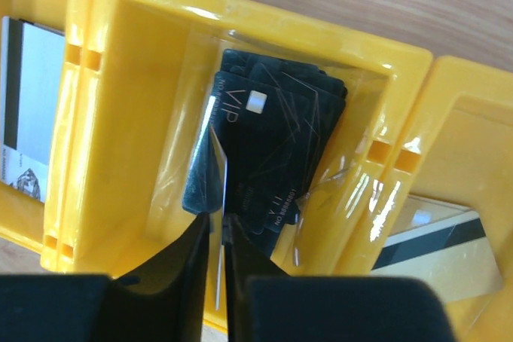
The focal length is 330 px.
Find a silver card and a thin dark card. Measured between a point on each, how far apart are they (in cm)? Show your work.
Silver card: pixel (27, 105), depth: about 21.4 cm
Thin dark card: pixel (213, 164), depth: about 18.4 cm
Difference in the image plane: about 13.2 cm
Depth difference = 21.4 - 18.4 = 3.0 cm
Straight-line distance = sqrt(difference in the image plane^2 + depth difference^2) = sqrt(13.2^2 + 3.0^2) = 13.5 cm
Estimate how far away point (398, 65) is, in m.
0.103
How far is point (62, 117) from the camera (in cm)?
13.4
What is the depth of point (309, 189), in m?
0.188
